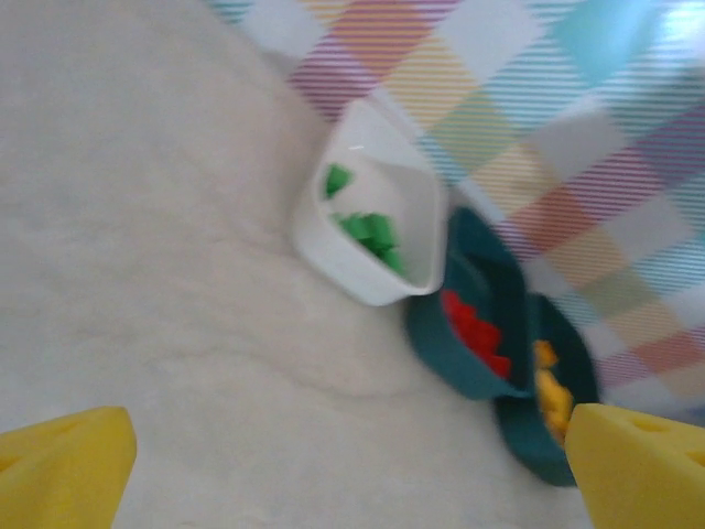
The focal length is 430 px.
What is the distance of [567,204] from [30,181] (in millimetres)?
601

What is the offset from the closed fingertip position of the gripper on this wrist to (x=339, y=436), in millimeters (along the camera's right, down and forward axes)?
(-6, 105, 262)

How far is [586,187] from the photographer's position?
1.872 feet

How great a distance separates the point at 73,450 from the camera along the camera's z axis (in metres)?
0.074

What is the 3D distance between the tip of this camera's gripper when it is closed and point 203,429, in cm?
22.7

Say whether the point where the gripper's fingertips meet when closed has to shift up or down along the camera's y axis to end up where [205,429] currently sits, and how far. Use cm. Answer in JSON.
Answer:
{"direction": "down", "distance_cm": 7.4}

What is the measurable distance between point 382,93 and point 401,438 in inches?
16.07

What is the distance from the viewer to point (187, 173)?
1.233ft

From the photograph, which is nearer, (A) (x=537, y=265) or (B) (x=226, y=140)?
(B) (x=226, y=140)

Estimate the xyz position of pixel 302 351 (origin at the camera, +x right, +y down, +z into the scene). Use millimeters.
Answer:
(-37, 73, 370)

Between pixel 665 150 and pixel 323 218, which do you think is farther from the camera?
pixel 665 150

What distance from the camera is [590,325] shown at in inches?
28.44

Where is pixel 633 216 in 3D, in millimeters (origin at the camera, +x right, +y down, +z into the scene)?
(391, -67, 581)

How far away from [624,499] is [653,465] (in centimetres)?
1.2

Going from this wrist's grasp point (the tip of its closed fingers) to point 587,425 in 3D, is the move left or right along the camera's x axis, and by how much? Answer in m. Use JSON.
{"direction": "right", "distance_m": 0.048}

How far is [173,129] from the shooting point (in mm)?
388

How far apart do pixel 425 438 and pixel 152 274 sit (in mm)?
292

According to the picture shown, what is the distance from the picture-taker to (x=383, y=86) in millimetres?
543

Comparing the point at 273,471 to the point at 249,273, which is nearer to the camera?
the point at 273,471

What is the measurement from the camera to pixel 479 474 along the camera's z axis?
1.472 ft

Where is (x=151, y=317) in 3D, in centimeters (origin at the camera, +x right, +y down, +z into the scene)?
(-13.4, 3.6, 29.7)

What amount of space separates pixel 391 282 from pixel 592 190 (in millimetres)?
353

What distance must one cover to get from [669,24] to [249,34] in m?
0.465

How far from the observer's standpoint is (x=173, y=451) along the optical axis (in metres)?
0.268

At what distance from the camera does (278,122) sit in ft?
1.627

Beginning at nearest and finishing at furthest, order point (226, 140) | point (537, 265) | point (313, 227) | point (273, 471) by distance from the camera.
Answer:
point (273, 471)
point (313, 227)
point (226, 140)
point (537, 265)

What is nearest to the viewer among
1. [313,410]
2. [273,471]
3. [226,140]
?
[273,471]
